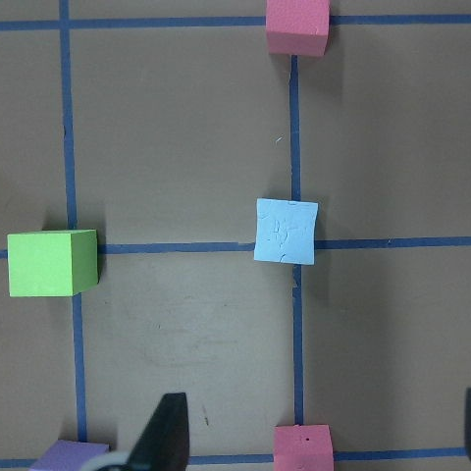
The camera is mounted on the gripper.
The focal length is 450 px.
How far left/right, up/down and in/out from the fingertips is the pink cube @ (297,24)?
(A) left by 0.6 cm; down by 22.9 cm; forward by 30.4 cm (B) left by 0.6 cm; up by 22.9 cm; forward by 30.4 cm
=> (B) left by 0.6 cm; up by 22.9 cm; forward by 30.4 cm
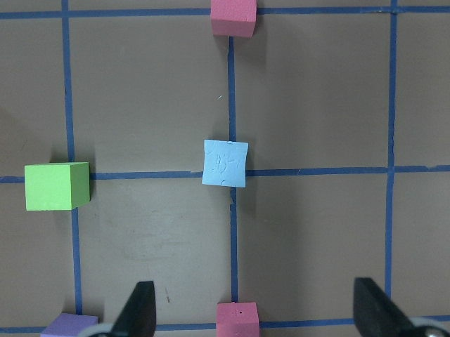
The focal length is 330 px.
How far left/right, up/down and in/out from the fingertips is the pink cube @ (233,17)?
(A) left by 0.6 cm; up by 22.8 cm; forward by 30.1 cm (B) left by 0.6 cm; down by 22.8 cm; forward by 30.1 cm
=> (A) left by 0.6 cm; up by 22.8 cm; forward by 30.1 cm
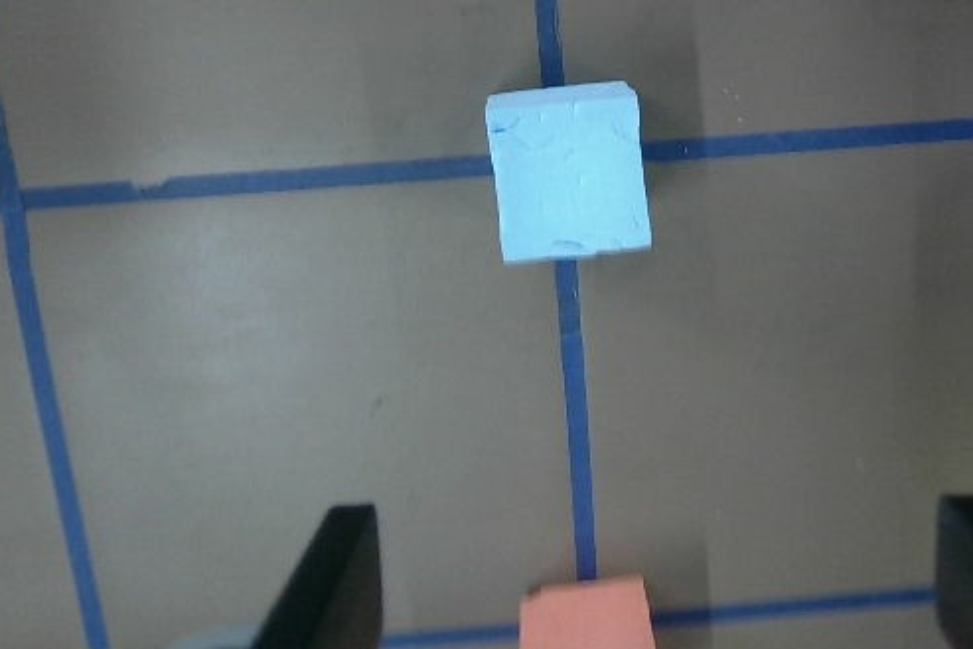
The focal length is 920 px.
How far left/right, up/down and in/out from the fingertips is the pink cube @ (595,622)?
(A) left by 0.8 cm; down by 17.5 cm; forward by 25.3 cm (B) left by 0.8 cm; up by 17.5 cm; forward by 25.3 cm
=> (A) left by 0.8 cm; down by 17.5 cm; forward by 25.3 cm
